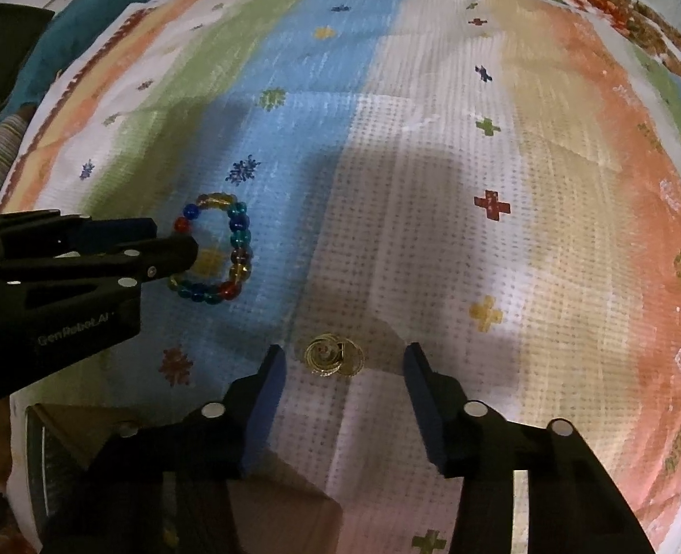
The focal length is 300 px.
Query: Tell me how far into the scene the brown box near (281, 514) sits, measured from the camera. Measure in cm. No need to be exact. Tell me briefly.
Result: Close to 10cm.
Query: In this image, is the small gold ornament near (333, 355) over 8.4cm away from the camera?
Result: yes
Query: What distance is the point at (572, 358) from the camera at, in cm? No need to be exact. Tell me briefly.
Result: Estimated at 11cm.
